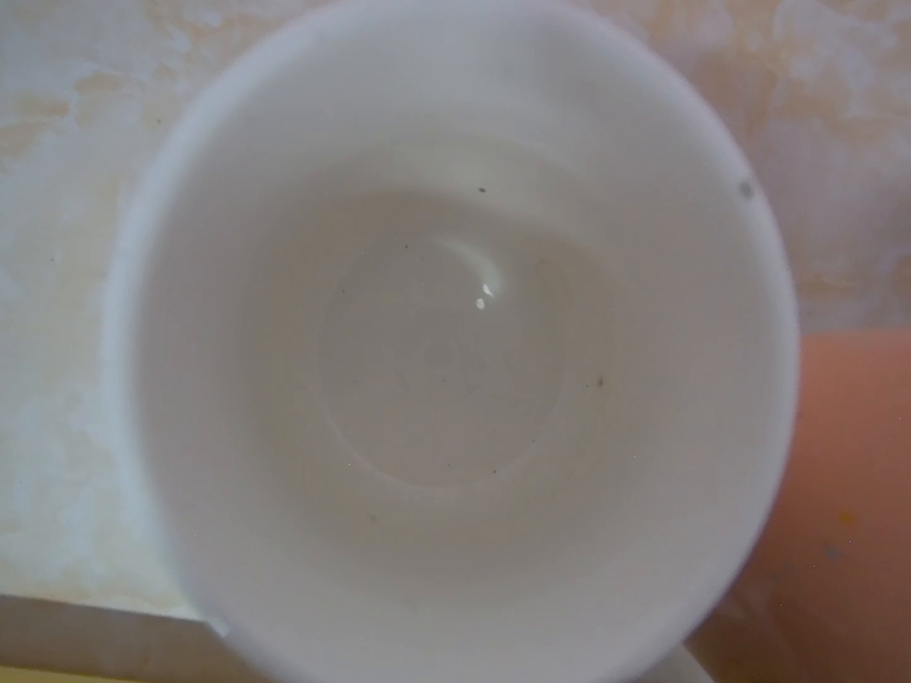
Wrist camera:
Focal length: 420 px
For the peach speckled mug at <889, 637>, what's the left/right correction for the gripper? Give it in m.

Right: 0.052 meters.

